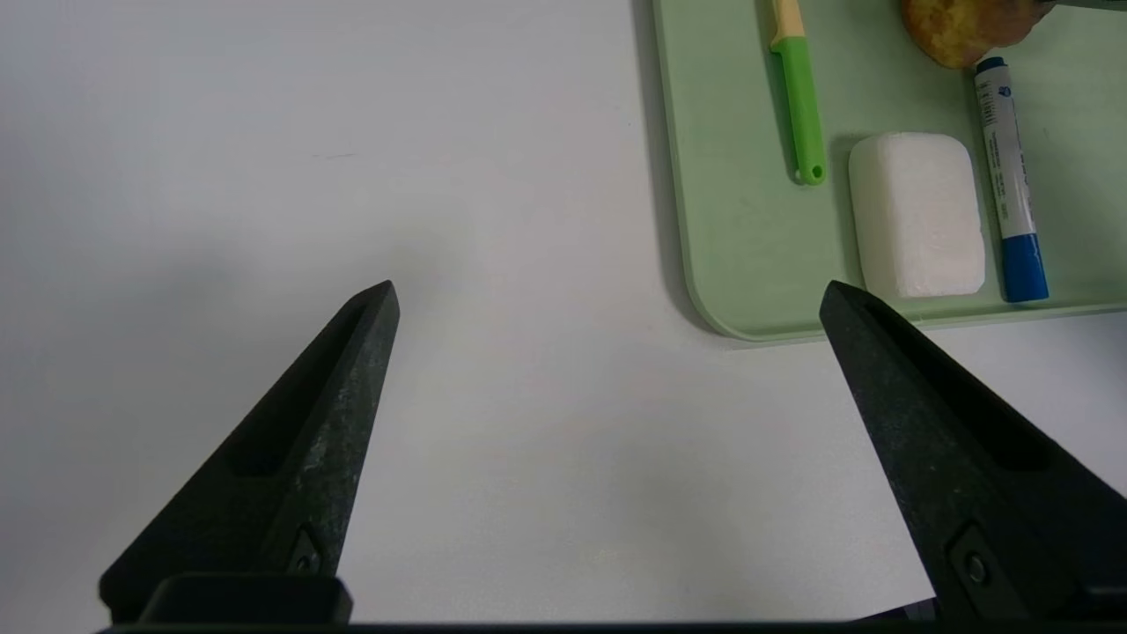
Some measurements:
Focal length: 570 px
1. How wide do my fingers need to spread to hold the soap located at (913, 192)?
6.3 cm
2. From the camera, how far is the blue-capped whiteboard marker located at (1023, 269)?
32.1 cm
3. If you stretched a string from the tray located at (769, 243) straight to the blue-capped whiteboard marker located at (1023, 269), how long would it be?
16.2 cm
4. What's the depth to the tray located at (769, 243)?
28.9 cm
